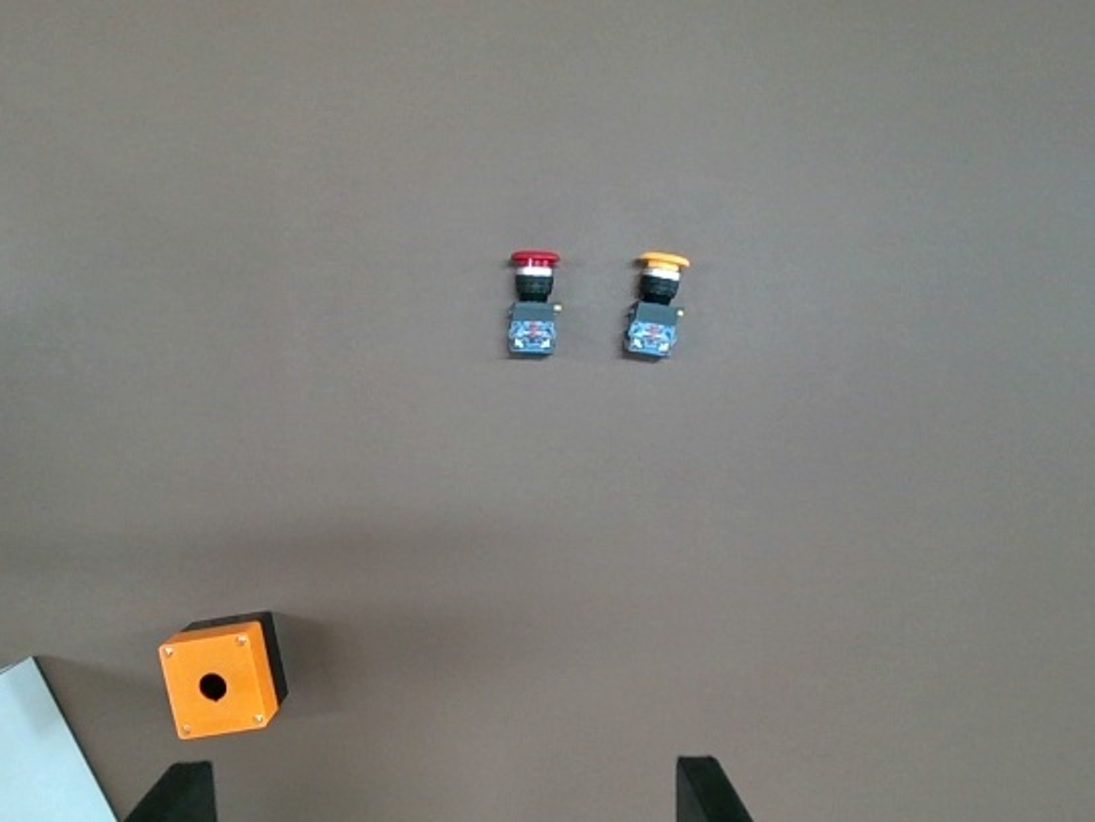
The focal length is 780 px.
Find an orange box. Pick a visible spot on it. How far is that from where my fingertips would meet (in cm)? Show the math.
Where the fingertips would meet: at (445, 772), depth ≈ 16.4 cm
Orange box: at (225, 681), depth ≈ 60.5 cm
Ahead = object depth - fingertip depth = 60.5 - 16.4 = 44.1 cm
Right of the fingertips ≈ -20.0 cm
Down from the fingertips ≈ 9.1 cm
Total distance = √(ahead² + right² + down²) = √(44.1² + (-20.0)² + 9.1²) = 49.3 cm
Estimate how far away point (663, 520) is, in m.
0.649
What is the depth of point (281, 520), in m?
0.651
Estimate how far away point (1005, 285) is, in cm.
62.0
